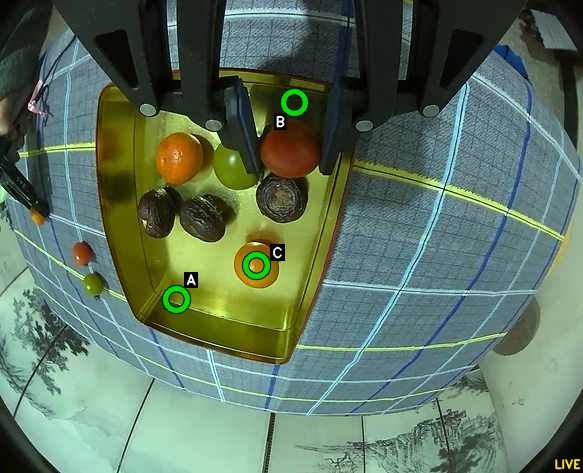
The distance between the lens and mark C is 16.4 cm.
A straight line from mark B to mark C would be 12.0 cm long.
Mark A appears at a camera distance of 23.1 cm.
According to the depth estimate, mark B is 13.7 cm from the camera.
